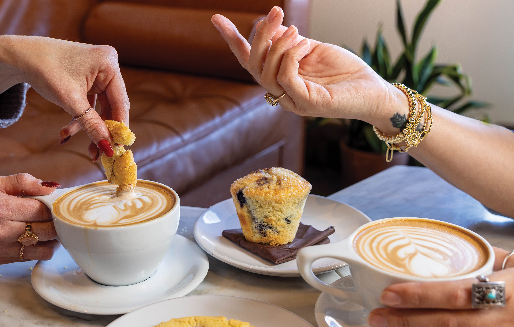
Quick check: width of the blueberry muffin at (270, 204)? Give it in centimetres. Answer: I'd put it at 7.7cm.
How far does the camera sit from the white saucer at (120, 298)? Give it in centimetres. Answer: Roughly 51.2cm from the viewpoint.
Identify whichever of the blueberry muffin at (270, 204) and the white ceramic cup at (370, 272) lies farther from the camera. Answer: Farther: the blueberry muffin
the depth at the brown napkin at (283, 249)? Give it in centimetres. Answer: 57.6cm or so.
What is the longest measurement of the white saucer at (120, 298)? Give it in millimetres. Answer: Roughly 146mm at its longest.
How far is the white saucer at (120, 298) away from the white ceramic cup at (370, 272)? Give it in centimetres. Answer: Estimated: 20.8cm.
